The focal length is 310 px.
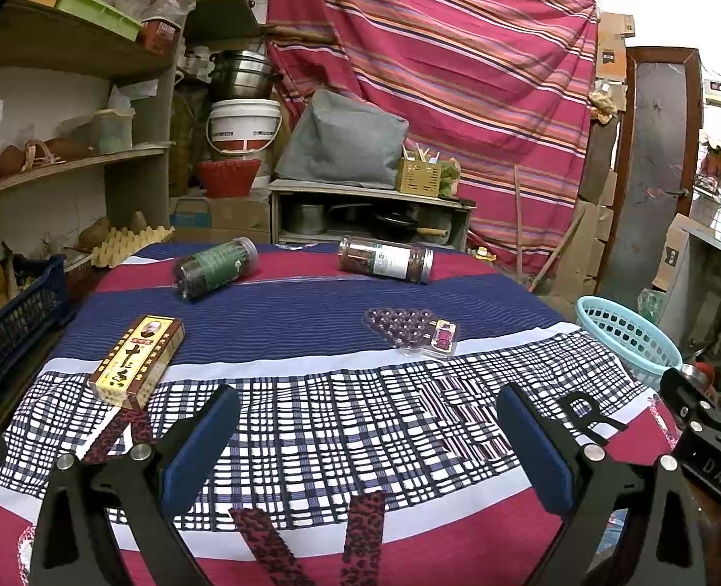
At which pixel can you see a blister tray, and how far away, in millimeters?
[410,328], 352 millimeters

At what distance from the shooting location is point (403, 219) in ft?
3.833

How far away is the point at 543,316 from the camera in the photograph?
42.1 cm

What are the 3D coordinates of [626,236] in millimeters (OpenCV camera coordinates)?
(1596, -356, 1359)

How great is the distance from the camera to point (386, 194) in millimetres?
1065

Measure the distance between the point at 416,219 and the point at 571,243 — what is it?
122.1cm

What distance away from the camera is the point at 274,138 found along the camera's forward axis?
3.754ft

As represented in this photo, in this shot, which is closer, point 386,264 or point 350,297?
point 350,297

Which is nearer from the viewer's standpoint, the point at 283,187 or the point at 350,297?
the point at 350,297

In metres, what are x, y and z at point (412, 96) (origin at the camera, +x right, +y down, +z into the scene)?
(0.238, -0.918, 1.246)

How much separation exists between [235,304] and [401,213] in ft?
3.143

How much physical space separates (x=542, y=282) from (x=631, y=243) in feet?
2.193

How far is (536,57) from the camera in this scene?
1.129 meters

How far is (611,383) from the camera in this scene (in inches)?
11.07

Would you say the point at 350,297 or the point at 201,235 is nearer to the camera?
the point at 350,297

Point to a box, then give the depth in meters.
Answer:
(136, 363), 0.226 meters

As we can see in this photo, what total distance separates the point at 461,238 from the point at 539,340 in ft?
2.874

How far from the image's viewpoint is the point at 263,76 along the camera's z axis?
99.1cm

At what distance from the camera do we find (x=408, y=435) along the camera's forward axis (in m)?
0.226
